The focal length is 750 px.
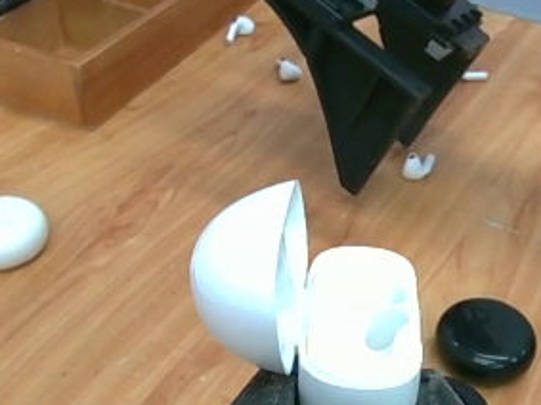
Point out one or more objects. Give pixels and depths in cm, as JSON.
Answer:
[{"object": "white earbud", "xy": [387, 325], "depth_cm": 12.5}]

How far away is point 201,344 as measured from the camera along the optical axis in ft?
1.21

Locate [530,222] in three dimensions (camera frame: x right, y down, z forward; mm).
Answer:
(157, 12, 439)

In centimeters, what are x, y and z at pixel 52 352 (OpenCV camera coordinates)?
(-10.4, 7.3, 36.8)

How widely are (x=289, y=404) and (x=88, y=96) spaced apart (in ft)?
1.39

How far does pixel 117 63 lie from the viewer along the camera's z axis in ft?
1.74

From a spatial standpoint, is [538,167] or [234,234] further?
[538,167]

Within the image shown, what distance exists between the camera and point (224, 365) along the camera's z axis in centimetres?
35.7

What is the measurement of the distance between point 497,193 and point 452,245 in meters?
0.06

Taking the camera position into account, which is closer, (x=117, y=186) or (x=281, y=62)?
(x=117, y=186)

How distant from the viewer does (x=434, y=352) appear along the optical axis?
358mm

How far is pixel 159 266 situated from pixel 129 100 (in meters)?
0.18

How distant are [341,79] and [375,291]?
27.7cm

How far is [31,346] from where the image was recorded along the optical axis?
0.37 metres

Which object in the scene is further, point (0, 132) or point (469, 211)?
point (0, 132)

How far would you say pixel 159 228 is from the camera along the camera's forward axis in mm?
441

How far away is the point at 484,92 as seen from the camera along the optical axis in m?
0.56

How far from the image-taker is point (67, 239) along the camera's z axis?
434 millimetres
